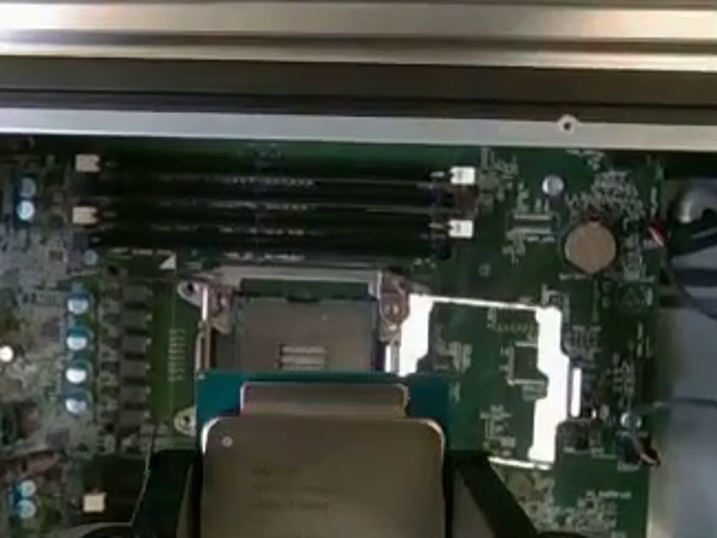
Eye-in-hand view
real distance the cpu located at [320, 523] to the surface at [477, 201] = 223 mm
nearest to cam (the cpu located at [320, 523]|the surface at [131, 475]) = the cpu located at [320, 523]
the surface at [592, 265] camera range = 362 mm
sensor-to-surface at [477, 201] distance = 362 mm
distance from camera to the surface at [521, 27] = 372 mm
the surface at [515, 31] z distance from camera = 371 mm
3D distance between the surface at [689, 338] and the surface at [102, 265] = 250 mm
